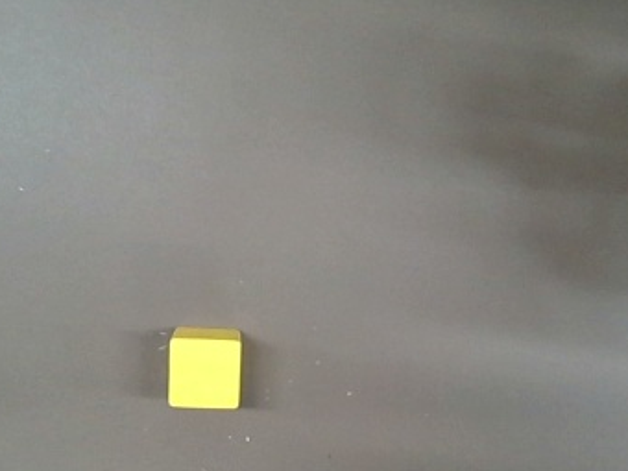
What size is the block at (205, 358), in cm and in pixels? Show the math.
Real size ≈ 5.8 cm
Endpoints: (205, 327), (205, 409)
Apparent size = 409 - 327 = 82 px
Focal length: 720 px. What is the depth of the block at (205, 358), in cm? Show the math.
Distance from the camera = focal length · real size / apparent size = 720 · 5.8 / 82 = 50.9 cm
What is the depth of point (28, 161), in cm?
52.8
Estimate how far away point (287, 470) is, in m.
0.57
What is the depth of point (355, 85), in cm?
52.9
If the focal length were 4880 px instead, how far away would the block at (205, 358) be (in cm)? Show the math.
Distance from the camera = focal length · real size / apparent size = 4880 · 5.8 / 82 = 345.2 cm
